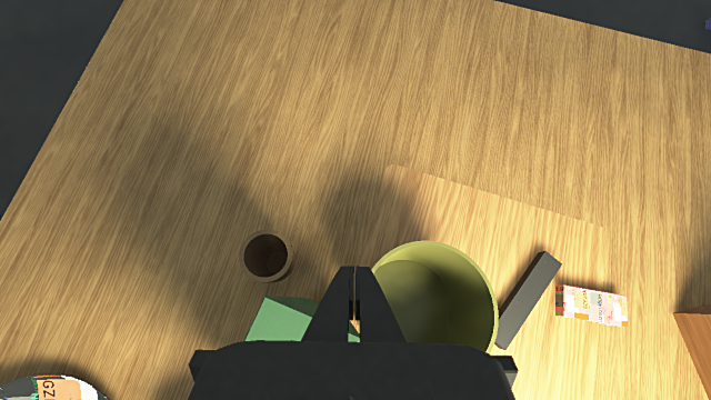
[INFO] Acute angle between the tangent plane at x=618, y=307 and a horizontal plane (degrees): 0
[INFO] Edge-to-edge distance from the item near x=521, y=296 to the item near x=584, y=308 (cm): 1.4
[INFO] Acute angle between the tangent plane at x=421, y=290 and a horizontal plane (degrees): 0
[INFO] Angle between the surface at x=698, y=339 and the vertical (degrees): 0
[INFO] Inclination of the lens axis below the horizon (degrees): 74
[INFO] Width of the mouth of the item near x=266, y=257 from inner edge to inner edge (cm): 4.4
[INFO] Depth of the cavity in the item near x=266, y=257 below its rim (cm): 8.0
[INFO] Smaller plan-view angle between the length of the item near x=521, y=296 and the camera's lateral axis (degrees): 50
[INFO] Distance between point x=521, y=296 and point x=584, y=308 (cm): 7.9
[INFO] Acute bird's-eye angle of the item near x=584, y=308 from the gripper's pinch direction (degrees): 8
